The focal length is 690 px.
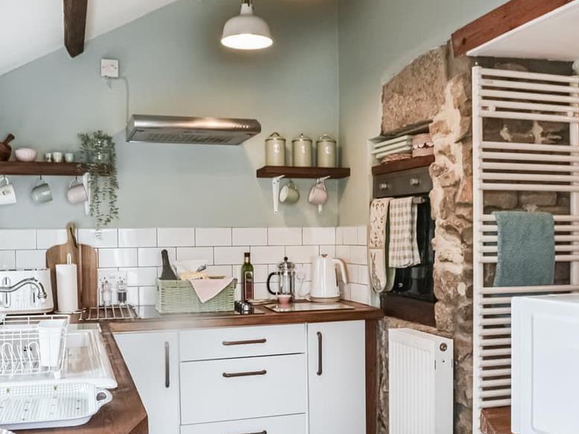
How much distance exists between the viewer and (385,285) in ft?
12.1

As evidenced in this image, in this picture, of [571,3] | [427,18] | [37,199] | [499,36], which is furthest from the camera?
[37,199]

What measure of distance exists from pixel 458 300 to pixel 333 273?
1314 mm

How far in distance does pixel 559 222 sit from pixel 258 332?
5.44ft

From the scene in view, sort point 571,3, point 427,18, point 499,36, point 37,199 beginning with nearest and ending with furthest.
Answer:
point 571,3, point 499,36, point 427,18, point 37,199

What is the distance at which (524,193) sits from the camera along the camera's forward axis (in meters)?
2.98

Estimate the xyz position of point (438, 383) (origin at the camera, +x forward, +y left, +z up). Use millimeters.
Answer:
(3045, -670, -747)

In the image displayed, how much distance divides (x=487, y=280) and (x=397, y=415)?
0.95m

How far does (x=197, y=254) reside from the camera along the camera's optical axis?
4317 millimetres

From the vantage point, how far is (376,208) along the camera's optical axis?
3748 mm

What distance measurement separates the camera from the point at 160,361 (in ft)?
11.7

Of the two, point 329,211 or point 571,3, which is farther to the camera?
point 329,211

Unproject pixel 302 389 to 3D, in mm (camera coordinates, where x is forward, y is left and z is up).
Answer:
(3794, -71, -958)

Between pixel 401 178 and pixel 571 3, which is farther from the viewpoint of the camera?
pixel 401 178

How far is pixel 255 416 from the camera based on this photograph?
3718 mm

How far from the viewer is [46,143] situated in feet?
13.4

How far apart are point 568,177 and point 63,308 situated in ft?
9.09

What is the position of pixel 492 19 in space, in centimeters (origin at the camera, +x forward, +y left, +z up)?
(268, -80, 78)

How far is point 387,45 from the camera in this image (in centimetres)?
380

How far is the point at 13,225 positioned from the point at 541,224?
2.91 metres

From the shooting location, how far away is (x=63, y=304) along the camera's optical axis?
392cm

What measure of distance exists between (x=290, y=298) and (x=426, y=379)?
4.04 ft

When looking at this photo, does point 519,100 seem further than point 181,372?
No
